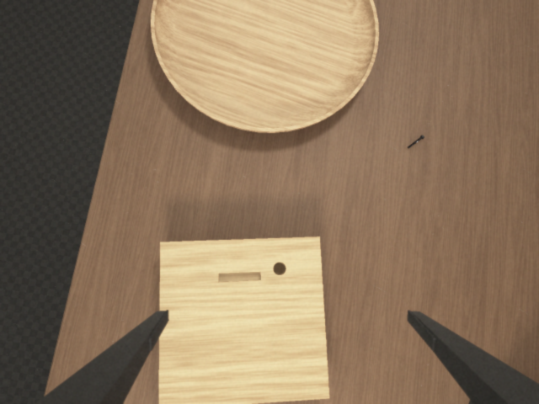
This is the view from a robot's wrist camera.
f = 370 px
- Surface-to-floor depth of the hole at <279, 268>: 0.018 meters
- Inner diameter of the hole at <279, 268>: 0.014 meters
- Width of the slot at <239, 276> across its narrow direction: 0.009 meters
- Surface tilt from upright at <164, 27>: 55 deg
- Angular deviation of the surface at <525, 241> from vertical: 90 deg
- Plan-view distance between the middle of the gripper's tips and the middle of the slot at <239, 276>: 0.023 meters
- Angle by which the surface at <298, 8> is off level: 0 deg
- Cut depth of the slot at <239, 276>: 0.006 meters
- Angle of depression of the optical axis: 80 deg
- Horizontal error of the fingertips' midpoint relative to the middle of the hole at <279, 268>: 0.025 meters
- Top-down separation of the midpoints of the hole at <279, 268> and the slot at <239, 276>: 0.043 meters
